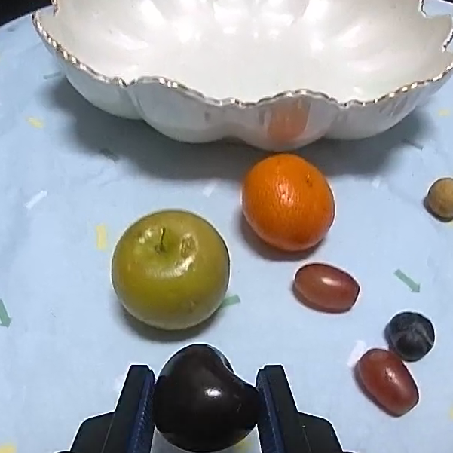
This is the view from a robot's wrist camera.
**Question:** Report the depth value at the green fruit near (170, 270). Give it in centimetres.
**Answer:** 16.9

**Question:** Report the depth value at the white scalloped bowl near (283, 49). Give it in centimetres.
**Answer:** 32.9

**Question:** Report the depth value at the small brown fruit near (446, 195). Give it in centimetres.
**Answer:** 22.3

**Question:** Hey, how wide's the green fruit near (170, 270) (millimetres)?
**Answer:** 45

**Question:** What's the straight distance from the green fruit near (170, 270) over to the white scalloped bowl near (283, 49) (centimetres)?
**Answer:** 24.5

